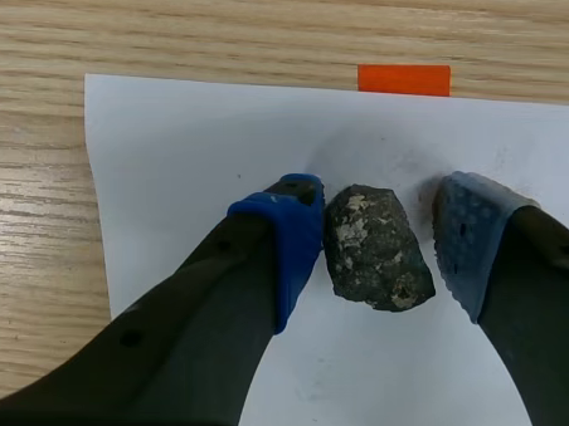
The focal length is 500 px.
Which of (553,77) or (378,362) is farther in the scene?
(378,362)

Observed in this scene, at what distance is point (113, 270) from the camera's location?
132mm

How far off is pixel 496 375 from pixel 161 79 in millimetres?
115

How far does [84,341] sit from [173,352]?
7.9cm

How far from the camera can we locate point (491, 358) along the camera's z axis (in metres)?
0.130

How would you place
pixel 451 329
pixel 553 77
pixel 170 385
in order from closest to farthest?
pixel 170 385, pixel 553 77, pixel 451 329

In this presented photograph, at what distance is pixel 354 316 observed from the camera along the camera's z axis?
129mm

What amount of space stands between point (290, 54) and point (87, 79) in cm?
4.5

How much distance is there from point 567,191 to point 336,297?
0.201ft

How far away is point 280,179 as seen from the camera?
0.116 metres

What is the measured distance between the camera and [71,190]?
12.4cm

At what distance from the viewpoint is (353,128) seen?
10.9 cm

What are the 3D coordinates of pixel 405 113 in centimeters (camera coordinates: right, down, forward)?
(2.7, -2.2, 10.6)

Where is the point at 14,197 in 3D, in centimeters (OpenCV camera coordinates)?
(-6.5, -0.4, 12.7)

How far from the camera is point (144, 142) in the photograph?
116 millimetres

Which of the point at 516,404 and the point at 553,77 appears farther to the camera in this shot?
the point at 516,404

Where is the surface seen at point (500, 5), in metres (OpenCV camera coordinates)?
(0.044, -0.043, 0.095)

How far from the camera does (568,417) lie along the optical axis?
0.280 ft

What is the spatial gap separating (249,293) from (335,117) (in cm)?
4.2

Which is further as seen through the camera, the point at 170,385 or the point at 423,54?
the point at 423,54

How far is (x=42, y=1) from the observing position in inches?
4.20

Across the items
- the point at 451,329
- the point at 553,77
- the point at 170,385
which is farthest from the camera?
the point at 451,329

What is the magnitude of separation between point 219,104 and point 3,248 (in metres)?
0.069
